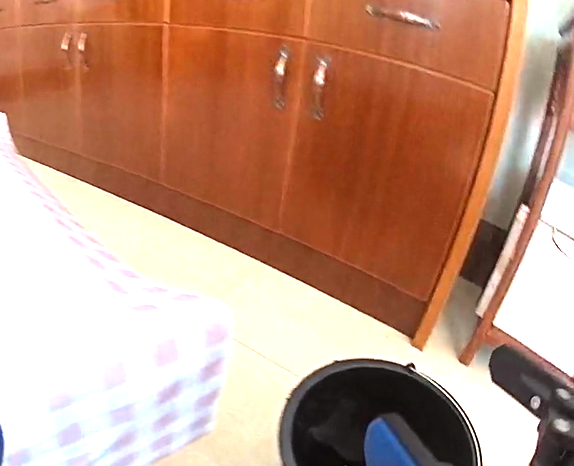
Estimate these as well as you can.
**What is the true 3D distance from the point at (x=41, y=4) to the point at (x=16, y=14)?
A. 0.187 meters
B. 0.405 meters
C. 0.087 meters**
A.

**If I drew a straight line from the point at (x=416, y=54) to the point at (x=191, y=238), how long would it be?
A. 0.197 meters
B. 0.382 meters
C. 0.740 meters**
C.

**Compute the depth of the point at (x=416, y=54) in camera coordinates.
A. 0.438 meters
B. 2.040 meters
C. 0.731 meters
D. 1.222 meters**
C.

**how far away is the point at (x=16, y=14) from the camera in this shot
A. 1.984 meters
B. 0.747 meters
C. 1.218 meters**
C.

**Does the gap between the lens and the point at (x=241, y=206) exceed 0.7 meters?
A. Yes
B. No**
A.

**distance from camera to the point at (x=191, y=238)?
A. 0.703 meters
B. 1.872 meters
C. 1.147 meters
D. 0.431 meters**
C.

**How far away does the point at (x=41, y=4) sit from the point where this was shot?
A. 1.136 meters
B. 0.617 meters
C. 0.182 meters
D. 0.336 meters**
A.

